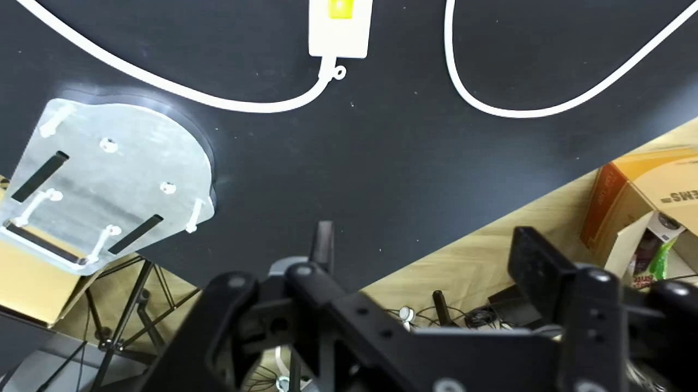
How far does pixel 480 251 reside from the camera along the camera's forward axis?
1.70 metres

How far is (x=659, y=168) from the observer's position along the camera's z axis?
1329mm

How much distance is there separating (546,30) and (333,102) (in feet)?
0.69

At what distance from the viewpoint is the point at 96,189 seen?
0.43m

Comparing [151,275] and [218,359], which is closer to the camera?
[218,359]

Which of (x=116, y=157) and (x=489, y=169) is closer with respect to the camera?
(x=116, y=157)

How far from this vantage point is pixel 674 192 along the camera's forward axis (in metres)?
1.26

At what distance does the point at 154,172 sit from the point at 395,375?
0.42 metres

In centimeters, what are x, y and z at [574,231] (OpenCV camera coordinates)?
(93.2, 14.1, 166.7)

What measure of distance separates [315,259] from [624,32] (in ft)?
1.34

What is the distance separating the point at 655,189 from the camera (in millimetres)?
1275

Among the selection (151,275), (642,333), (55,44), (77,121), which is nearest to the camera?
(642,333)

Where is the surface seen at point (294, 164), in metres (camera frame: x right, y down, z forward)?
(-0.063, -0.038, 0.452)

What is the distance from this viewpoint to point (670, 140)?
135.2 cm

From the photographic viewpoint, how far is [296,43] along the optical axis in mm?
367

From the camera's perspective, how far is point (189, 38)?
358mm

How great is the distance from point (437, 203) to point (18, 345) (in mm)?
1216
